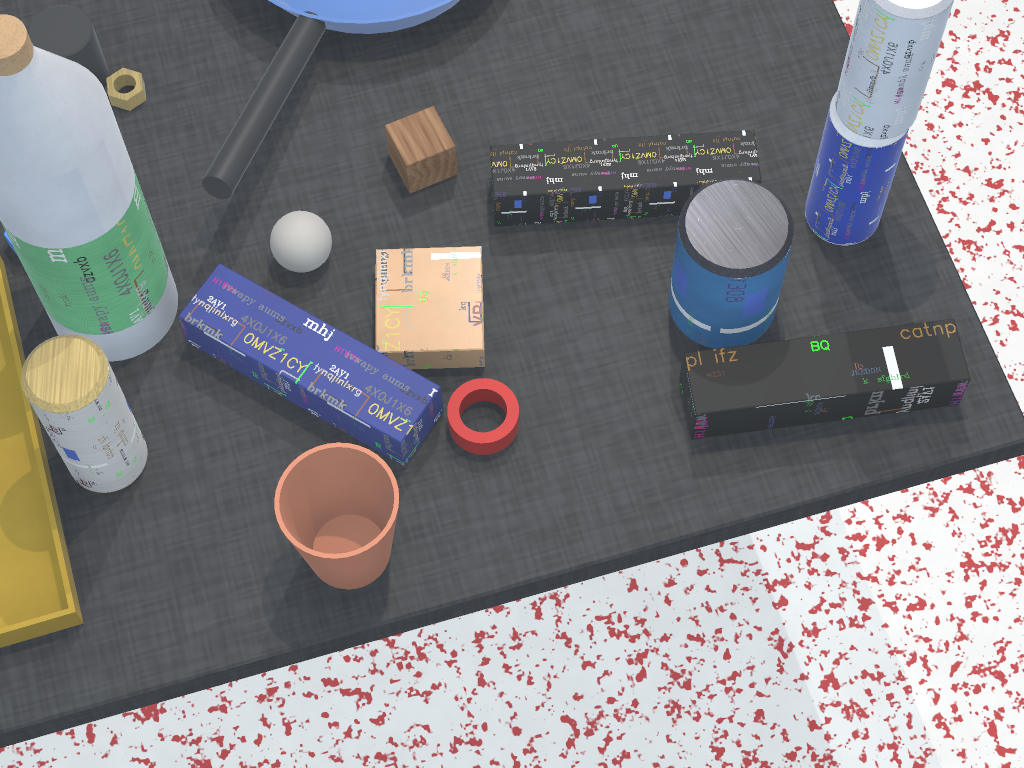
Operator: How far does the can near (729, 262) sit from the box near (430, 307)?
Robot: 0.7 feet.
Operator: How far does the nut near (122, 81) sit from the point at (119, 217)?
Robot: 0.9 feet.
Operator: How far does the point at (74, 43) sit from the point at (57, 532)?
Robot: 1.2 feet.
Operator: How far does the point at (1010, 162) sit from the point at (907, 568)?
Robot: 1.8 feet.
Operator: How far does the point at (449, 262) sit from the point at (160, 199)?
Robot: 0.7 feet.
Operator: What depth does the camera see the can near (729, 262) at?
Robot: 3.9 feet.
